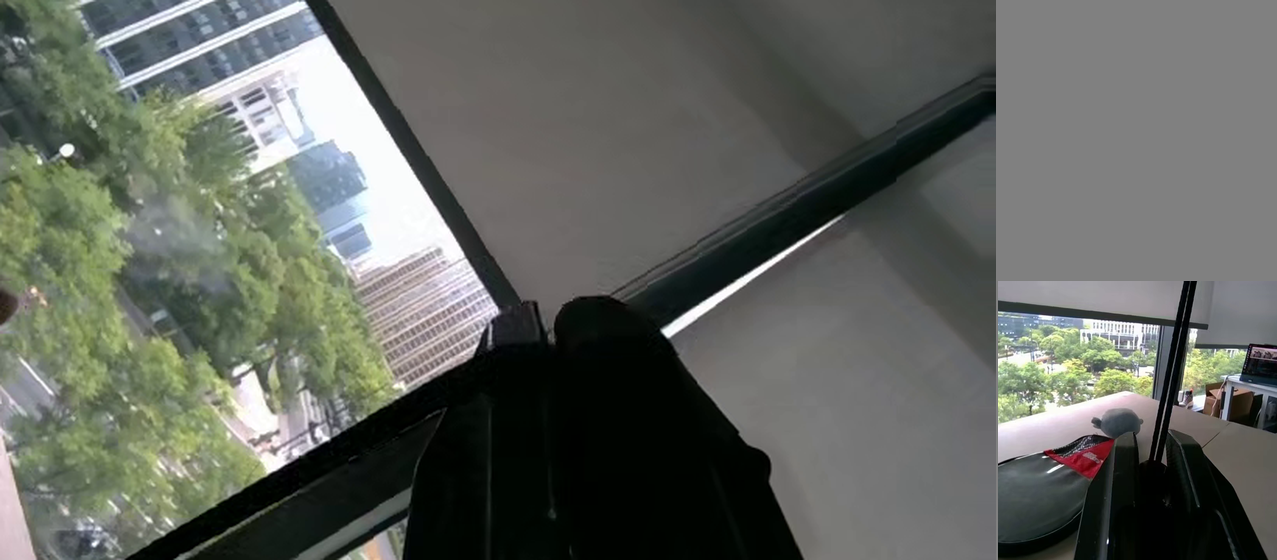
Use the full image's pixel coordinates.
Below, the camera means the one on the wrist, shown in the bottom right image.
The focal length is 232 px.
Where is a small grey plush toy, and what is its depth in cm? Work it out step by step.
Position in the image: (1117, 421)
Edge pixels: (1095, 427), (1139, 417)
Span in pixels = sqrt((1139 - 1095)**2 + (427 - 417)**2) = 45 px
Real span ~ 8.8 cm
Distance from the camera = focal length * real span / span in pixels = 232 * 8.8 / 45 = 45.4 cm
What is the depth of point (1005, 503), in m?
0.281
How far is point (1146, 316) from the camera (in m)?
0.750
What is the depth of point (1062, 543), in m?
0.257
